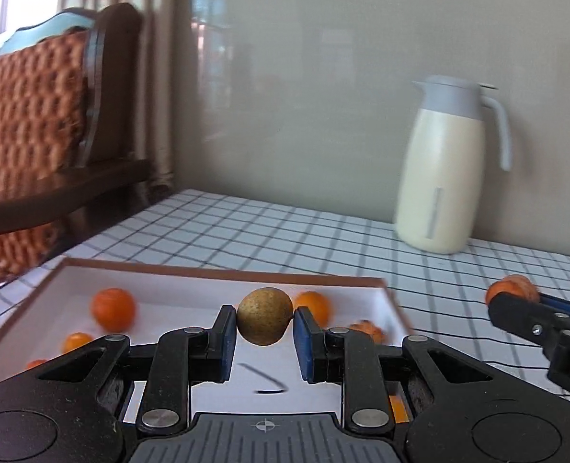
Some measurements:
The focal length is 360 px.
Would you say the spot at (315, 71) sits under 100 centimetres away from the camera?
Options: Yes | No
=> Yes
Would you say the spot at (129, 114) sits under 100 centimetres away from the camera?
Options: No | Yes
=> Yes
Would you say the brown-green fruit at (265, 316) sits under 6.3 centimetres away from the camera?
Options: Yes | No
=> No
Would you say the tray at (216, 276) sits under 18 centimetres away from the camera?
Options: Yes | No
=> No
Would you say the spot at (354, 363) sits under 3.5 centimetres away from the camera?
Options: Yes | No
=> No
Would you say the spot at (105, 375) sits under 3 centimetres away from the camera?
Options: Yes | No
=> No
